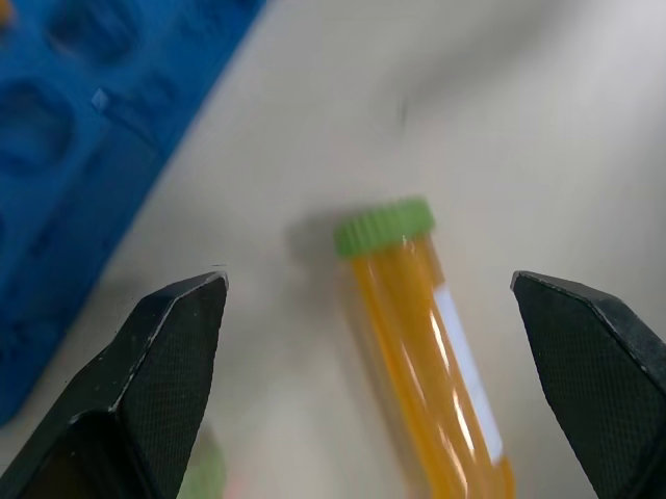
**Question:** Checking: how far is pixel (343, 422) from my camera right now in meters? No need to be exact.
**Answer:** 0.15

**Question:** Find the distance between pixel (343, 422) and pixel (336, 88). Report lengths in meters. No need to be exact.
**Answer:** 0.13

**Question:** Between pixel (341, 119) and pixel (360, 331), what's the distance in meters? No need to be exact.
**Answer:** 0.08

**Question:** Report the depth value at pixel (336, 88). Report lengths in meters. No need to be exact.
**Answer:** 0.16

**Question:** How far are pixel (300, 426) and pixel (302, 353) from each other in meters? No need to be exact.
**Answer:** 0.03

